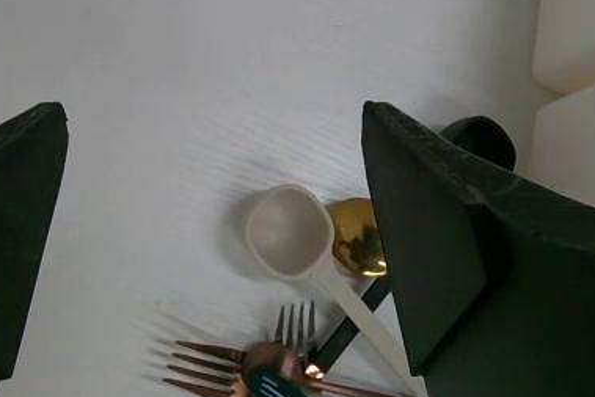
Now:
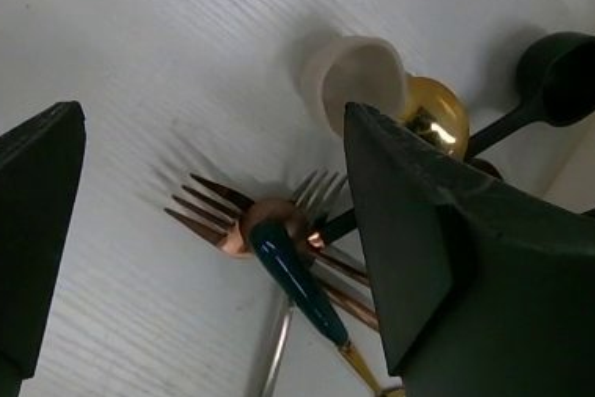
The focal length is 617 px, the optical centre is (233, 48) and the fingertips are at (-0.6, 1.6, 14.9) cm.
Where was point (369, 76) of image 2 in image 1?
[297, 217]
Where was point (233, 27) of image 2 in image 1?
[180, 210]
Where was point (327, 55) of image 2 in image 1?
[259, 209]
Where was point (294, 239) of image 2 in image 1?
[291, 375]
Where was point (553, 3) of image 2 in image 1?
[442, 102]
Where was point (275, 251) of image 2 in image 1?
[276, 388]
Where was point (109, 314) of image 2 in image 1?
out of view
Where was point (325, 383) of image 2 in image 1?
out of view
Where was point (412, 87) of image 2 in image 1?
[343, 211]
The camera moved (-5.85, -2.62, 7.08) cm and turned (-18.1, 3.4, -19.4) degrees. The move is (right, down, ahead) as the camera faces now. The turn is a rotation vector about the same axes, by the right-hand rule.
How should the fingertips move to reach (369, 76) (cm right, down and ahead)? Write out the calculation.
Same point in image 1: (297, 217)
Lens distortion: small
With the camera's turn undone = (297, 217) rotated by (18.1, -3.4, 19.4) degrees = (234, 26)
Shift in x = 234 - 369 = -135 px
Pixels from centre = 234 - 233 = 1 px
Depth = (focal length × move right - pixels from centre × move ahead) / shift = (617 × (-5.85) - 1 × 7.08) / (-135) = (-3609.45 - 7.08) / (-135) = -3616.53 / (-135) = 26.8 cm
Right of the camera = (x - centre x) × depth / focal length = (369 - 233) × 26.8 / 617 = 5.9 cm
Down from the camera = (y - centre y) × depth / focal length = (76 - 48) × 26.8 / 617 = 1.2 cm
Offset = (right, down, depth) - fingertips = (5.9, 1.2, 26.8) - (-0.6, 1.6, 14.9) = (6.5, -0.4, 11.9) cm
Between the fingers? no
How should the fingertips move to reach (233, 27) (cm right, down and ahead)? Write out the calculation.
Same point in image 1: (180, 210)
Lens distortion: small
With the camera's turn undone = (180, 210) rotated by (18.1, -3.4, 19.4) degrees = (128, -17)
Shift in x = 128 - 233 = -105 px
Pixels from centre = 128 - 233 = -105 px
Depth = (focal length × move right - pixels from centre × move ahead) / shift = (617 × (-5.85) - (-105) × 7.08) / (-105) = (-3609.45 - (-743.4)) / (-105) = -2866.05 / (-105) = 27.3 cm
Right of the camera = (x - centre x) × depth / focal length = (233 - 233) × 27.3 / 617 = 0.0 cm
Down from the camera = (y - centre y) × depth / focal length = (27 - 48) × 27.3 / 617 = -0.9 cm
Offset = (right, down, depth) - fingertips = (0.0, -0.9, 27.3) - (-0.6, 1.6, 14.9) = (0.6, -2.5, 12.4) cm
Between the fingers? no
